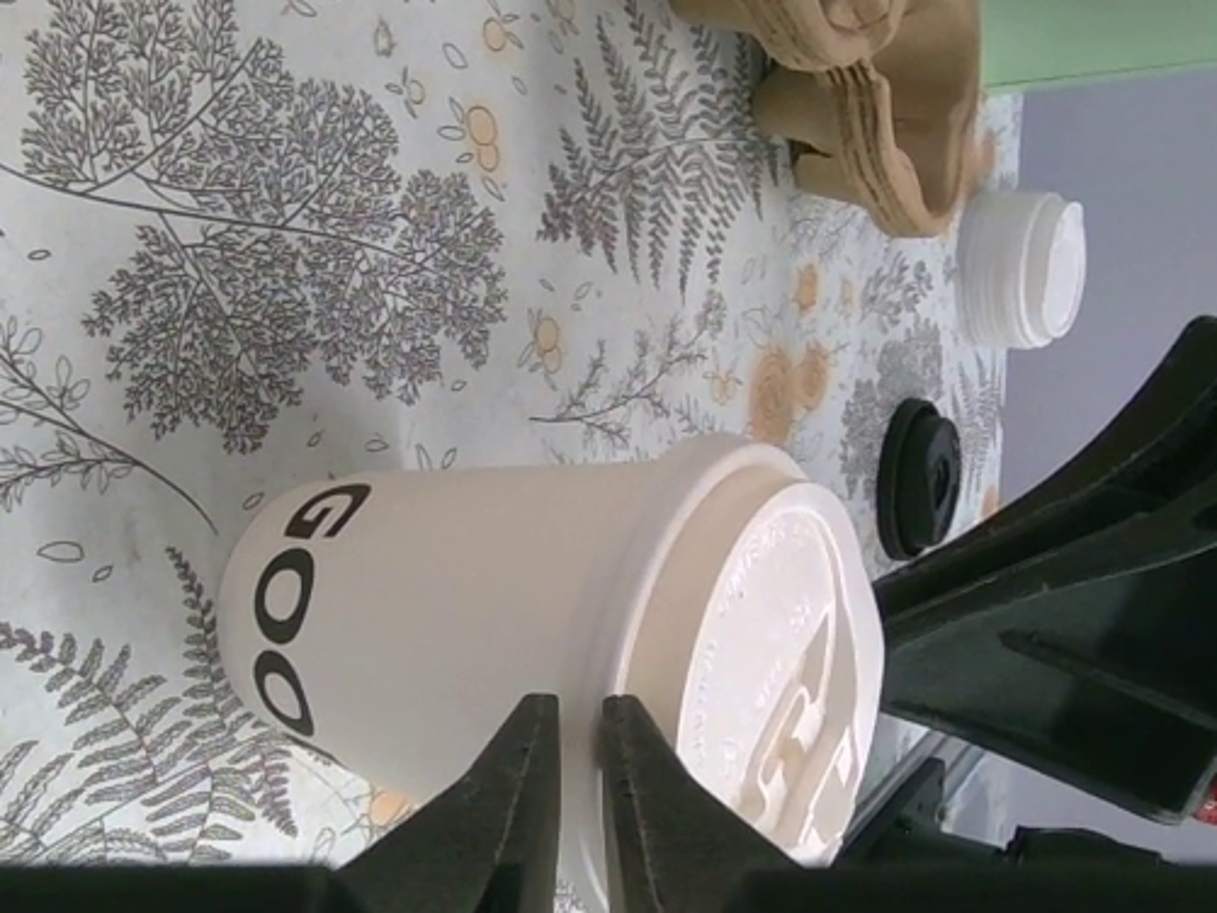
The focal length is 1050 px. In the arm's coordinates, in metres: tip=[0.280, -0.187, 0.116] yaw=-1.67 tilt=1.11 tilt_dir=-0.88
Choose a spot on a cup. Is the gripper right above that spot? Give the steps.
Cup: pixel (438, 593)
Where the gripper would land: (145, 605)
Error right in the image ~ 0.013 m
Error up in the image ~ 0.008 m
Image right, in the arm's axes = (cos(yaw), sin(yaw)) = (cos(-1.67), sin(-1.67)) = (-0.099, -0.995)
Image up, in the arm's axes = (-sin(yaw), cos(yaw)) = (0.995, -0.099)
Move = error right * image right + error up * image up = 0.013 * (-0.099, -0.995) + 0.008 * (0.995, -0.099) = (0.007, -0.014) m
Goal = tip + move = (0.280, -0.187) + (0.007, -0.014) = (0.287, -0.201) m
Length of the move = sqrt(0.007**2 + (-0.014)**2) = 0.016 m
Lined up (within 0.02 m)? 0.016 < 0.02, so yes
